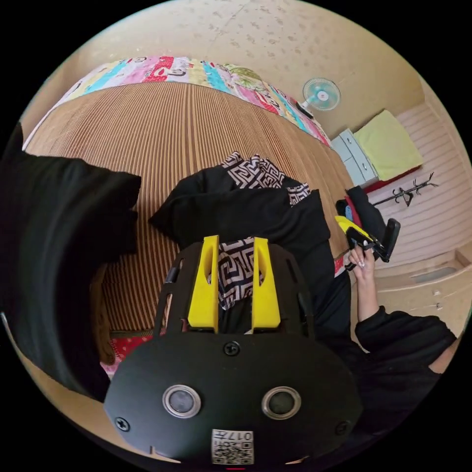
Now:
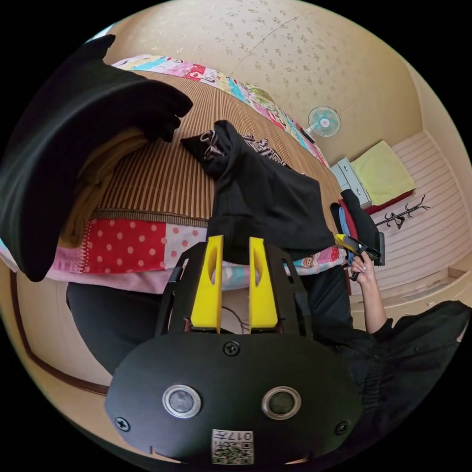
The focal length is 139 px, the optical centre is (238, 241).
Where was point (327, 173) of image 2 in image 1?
[330, 155]
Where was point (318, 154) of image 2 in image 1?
[318, 132]
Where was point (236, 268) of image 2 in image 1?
hidden
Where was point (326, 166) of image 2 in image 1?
[328, 145]
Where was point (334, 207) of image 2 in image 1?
[340, 204]
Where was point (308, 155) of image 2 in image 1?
[308, 139]
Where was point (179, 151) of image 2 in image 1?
[151, 235]
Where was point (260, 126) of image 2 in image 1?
[248, 121]
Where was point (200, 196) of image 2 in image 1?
hidden
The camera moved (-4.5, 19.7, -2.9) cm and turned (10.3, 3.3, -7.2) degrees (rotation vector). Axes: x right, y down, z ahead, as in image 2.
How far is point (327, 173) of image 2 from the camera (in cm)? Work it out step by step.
Same point in image 1: (330, 155)
Lens distortion: too large to triangulate
Depth by eye ≈ 106.1 cm
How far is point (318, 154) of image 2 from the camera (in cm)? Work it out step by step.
Same point in image 1: (318, 132)
Lens distortion: too large to triangulate
Depth by eye ≈ 121.4 cm
